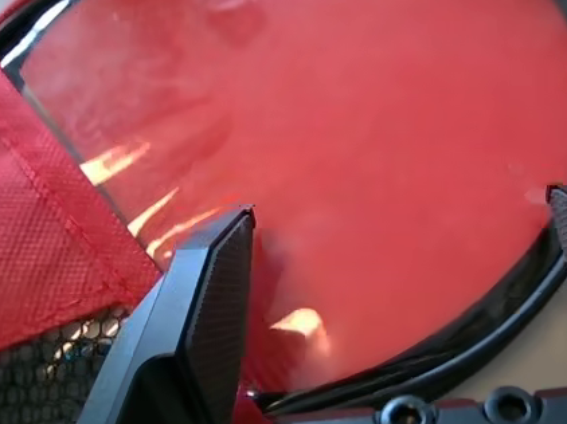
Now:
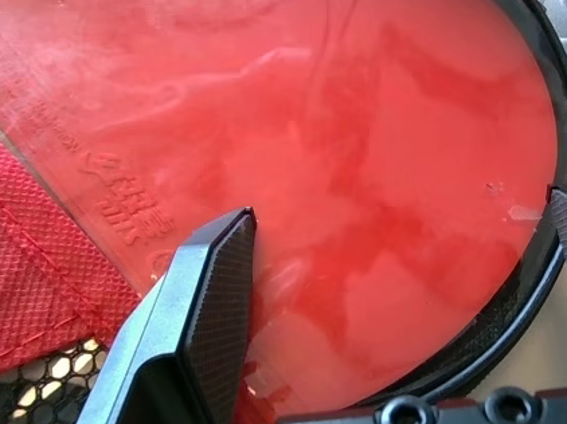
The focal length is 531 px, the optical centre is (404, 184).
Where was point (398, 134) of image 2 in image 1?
[408, 120]
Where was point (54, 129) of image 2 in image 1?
[101, 127]
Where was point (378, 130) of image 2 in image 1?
[388, 116]
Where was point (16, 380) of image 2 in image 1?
[58, 338]
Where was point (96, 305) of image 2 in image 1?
[122, 277]
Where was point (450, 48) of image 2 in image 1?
[469, 31]
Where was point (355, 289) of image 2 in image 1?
[355, 270]
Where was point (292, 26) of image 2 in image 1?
[311, 20]
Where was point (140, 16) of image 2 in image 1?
[176, 22]
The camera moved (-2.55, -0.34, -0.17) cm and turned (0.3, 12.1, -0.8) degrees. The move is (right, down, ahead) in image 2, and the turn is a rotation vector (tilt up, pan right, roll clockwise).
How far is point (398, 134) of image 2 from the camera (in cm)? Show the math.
Same point in image 1: (408, 120)
Lens distortion: small
With the camera's turn undone = (408, 120) rotated by (-0.3, -12.1, 0.8) degrees = (295, 121)
Parallax in x = 295 − 398 = -103 px
Pixels from centre = 295 − 404 = -109 px
Depth = (focal length × move right − pixels from centre × move ahead) / parallax = (531 × (-2.55) − (-109) × (-0.17)) / (-103) = (-1354.05 − 18.53) / (-103) = -1372.58 / (-103) = 13.3 cm
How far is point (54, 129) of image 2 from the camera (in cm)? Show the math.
Same point in image 1: (101, 127)
Lens distortion: small
With the camera's turn undone = (101, 127) rotated by (-0.3, -12.1, 0.8) degrees = (-70, 115)
Parallax in x = -70 − 54 = -124 px
Pixels from centre = -70 − 404 = -474 px
Depth = (focal length × move right − pixels from centre × move ahead) / parallax = (531 × (-2.55) − (-474) × (-0.17)) / (-124) = (-1354.05 − 80.58) / (-124) = -1434.63 / (-124) = 11.6 cm
